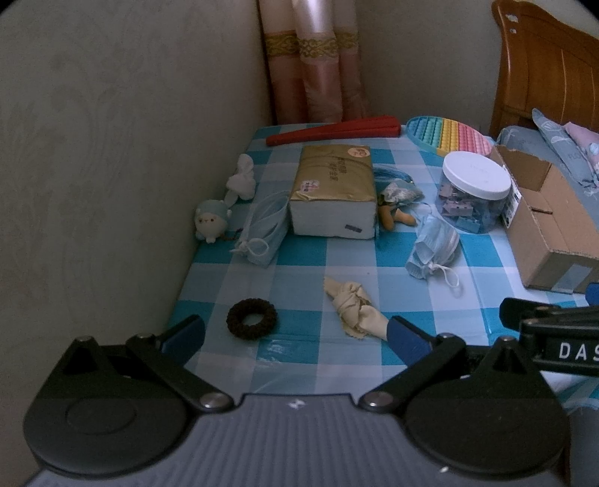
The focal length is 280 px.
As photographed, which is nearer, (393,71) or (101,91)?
(101,91)

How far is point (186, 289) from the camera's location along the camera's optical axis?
0.302m

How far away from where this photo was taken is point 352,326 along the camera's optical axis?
0.241 m

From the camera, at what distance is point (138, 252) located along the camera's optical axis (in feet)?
0.763

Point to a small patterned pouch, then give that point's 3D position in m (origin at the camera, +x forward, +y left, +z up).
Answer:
(401,193), at (0.347, -0.138, 0.077)

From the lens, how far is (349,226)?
0.313 m

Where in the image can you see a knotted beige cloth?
[354,307]

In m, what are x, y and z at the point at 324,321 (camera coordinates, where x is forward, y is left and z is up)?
(0.259, -0.026, -0.066)

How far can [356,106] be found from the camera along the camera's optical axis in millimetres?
703

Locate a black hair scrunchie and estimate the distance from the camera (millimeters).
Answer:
(252, 319), 267 millimeters

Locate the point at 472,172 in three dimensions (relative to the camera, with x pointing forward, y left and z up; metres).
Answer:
(0.291, -0.220, 0.100)

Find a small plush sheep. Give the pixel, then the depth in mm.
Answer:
[212, 225], 330 mm

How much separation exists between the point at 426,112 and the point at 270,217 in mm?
1186

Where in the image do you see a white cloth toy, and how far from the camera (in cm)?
(242, 179), 38.7 cm

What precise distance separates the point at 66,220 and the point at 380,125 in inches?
21.63

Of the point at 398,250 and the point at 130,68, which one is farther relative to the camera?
the point at 398,250

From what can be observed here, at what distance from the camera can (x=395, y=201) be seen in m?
0.342

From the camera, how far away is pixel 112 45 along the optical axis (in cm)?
14.8

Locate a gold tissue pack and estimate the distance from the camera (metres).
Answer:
(333, 191), 0.296 metres

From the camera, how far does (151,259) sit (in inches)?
9.97

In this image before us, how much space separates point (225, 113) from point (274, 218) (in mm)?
239

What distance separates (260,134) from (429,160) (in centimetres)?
35.5

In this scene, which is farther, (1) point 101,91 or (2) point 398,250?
(2) point 398,250
